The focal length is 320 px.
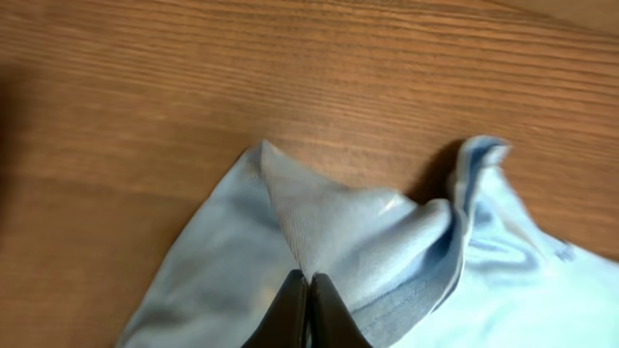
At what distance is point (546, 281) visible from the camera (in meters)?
0.194

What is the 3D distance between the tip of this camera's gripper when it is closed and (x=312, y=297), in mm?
17

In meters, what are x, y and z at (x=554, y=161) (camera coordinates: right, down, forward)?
(0.165, -0.009, 0.211)

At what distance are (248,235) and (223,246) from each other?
0.014 meters

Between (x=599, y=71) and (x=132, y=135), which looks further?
(x=599, y=71)

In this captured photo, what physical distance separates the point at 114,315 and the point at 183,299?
36 mm

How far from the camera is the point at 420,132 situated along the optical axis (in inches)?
7.77

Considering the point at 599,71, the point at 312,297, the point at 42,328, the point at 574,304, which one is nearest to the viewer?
the point at 312,297

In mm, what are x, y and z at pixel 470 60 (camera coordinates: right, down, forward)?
(106, -76, 207)

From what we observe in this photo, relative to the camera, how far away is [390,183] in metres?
0.192

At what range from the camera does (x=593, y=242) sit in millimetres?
211

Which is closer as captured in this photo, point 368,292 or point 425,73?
point 368,292

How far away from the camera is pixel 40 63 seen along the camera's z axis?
0.167 metres

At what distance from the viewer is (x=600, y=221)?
0.699ft

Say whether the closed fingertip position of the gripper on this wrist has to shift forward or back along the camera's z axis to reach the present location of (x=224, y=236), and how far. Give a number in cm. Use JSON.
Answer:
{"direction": "forward", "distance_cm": 7.8}

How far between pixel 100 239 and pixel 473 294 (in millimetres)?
212

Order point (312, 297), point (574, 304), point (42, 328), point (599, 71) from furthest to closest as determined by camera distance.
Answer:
1. point (599, 71)
2. point (574, 304)
3. point (42, 328)
4. point (312, 297)

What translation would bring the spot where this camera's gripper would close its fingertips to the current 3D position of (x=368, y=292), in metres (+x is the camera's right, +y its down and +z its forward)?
(0.032, 0.029, 0.073)

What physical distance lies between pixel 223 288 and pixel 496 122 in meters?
0.198

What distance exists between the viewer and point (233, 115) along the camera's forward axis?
0.180m

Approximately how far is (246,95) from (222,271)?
9.9 cm

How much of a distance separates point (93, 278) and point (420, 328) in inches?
7.12

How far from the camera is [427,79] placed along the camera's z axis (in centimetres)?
20.1

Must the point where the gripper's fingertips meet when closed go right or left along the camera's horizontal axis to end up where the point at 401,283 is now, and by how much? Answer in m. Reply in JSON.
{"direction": "right", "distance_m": 0.052}

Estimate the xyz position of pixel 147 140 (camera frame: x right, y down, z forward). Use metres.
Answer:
(-0.090, -0.019, 0.172)

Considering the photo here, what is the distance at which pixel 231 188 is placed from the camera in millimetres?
176

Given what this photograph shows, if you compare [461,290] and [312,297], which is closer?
[312,297]
